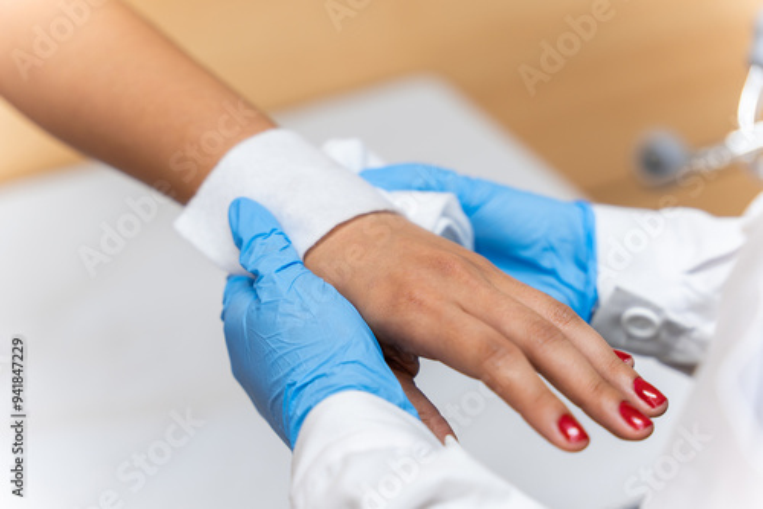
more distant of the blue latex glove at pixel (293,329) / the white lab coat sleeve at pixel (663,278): white lab coat sleeve
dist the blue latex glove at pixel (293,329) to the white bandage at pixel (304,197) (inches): 4.0
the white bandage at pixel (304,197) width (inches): 2.7
